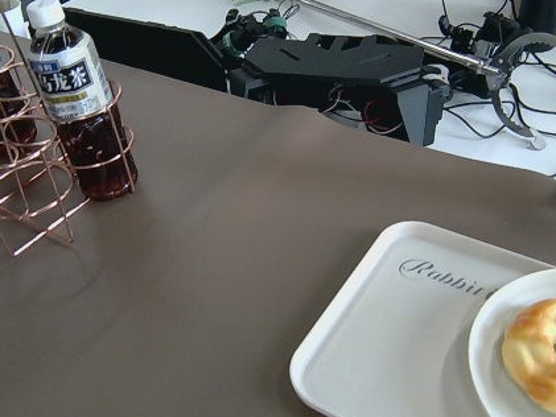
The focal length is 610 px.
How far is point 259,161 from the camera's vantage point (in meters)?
0.704

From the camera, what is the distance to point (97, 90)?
584mm

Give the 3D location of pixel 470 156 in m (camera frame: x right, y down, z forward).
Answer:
(0.270, -0.073, 0.857)

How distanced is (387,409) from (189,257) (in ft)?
0.781

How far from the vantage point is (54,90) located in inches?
22.38

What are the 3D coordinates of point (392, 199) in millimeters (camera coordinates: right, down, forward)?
(119, -9, 635)

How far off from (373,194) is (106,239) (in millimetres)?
280

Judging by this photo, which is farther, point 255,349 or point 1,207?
point 1,207

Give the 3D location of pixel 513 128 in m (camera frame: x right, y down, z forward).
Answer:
(0.342, -0.116, 0.889)

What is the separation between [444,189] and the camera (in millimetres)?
642

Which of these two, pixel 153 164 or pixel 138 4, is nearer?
pixel 153 164

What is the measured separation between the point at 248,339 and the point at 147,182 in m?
0.256

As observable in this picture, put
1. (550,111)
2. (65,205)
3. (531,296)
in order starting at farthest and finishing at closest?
1. (550,111)
2. (65,205)
3. (531,296)

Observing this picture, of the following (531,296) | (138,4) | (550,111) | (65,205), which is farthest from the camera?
(138,4)

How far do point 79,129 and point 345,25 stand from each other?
0.725m

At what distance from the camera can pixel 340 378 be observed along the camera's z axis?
1.571 ft

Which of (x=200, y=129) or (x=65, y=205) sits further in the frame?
(x=200, y=129)

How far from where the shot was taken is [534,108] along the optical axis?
935 millimetres

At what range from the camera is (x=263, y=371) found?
0.490 m

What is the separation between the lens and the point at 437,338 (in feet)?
1.642

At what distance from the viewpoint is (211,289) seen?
1.835 ft

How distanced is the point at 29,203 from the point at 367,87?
0.433m

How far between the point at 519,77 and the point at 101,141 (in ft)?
2.347
